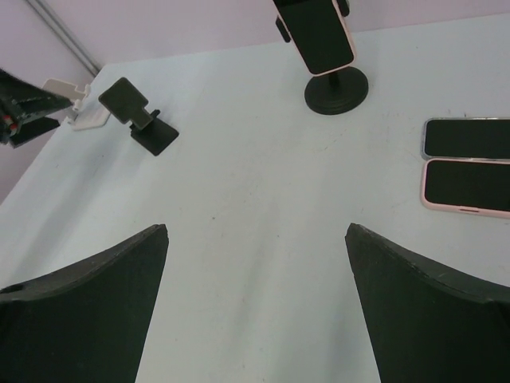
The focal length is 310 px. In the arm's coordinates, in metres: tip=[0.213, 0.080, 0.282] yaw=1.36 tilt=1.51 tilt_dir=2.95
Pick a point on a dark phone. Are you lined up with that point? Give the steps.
Dark phone: pixel (484, 137)
Going straight down, the gripper lands at: (334, 336)
Error right in the picture ~ 0.233 m
Error up in the picture ~ 0.228 m
Picture right, in the arm's axes = (cos(yaw), sin(yaw)) = (cos(1.36), sin(1.36)) = (0.209, 0.978)
Picture up, in the arm's axes = (-sin(yaw), cos(yaw)) = (-0.978, 0.209)
Move = error right * picture right + error up * picture up = 0.233 * (0.209, 0.978) + 0.228 * (-0.978, 0.209) = (-0.174, 0.276) m
New position = tip + move = (0.213, 0.080) + (-0.174, 0.276) = (0.039, 0.356) m
Length of the move = sqrt((-0.174)**2 + 0.276**2) = 0.326 m
Lined up (within 0.02 m)? 0.326 >= 0.02, so no
